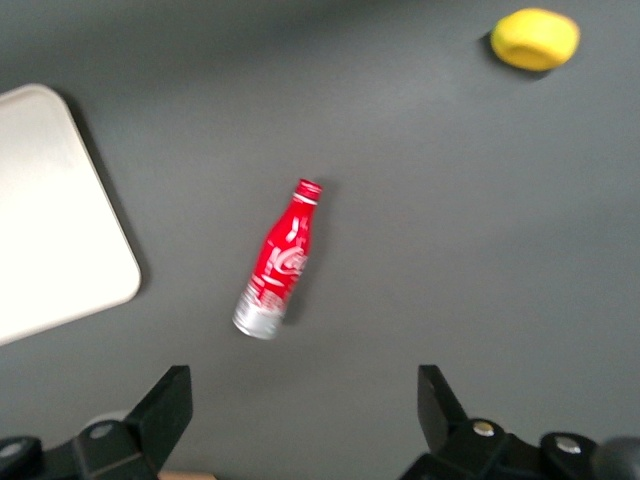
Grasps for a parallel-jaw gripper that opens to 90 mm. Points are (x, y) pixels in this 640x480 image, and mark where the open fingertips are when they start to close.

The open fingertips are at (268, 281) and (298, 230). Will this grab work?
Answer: No

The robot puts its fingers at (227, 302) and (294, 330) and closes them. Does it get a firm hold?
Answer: No

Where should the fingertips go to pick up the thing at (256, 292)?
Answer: [[254, 244], [311, 267]]

